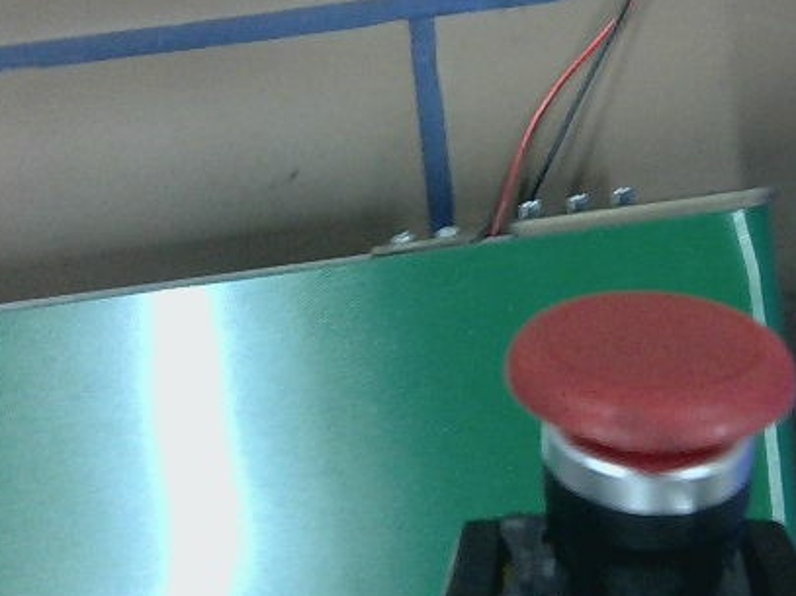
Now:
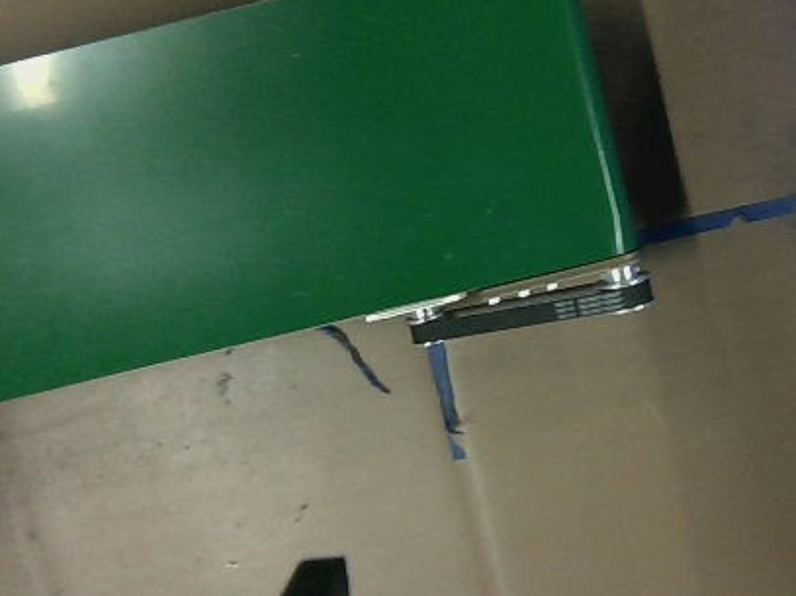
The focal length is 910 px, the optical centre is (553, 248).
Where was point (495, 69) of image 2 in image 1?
hidden
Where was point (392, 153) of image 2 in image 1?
[480, 491]
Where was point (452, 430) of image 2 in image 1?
out of view
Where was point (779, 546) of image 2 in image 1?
out of view
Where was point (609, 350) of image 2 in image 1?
out of view
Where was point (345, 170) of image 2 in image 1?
[409, 507]
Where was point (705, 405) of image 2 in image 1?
out of view
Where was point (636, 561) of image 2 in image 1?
out of view
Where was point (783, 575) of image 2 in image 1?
out of view
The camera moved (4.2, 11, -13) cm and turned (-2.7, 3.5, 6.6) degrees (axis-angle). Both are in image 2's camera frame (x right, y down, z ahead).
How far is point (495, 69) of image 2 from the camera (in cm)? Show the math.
In image 1: hidden, so can't triangulate
Depth by eye ~ 41.6 cm
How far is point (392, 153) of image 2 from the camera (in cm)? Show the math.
In image 1: (480, 491)
Lens distortion: small
With the camera's turn undone = (480, 491) rotated by (2.7, -3.5, -6.6) degrees = (451, 457)
Disparity in y = 457 - 153 = 304 px
Pixels from centre = 457 - 248 = 209 px
Depth = (focal length * move down - pixels from centre * move ahead) / disparity = (910 * 11 - 209 * (-13)) / 304 = (10010 - (-2717)) / 304 = 12727 / 304 = 41.9 cm
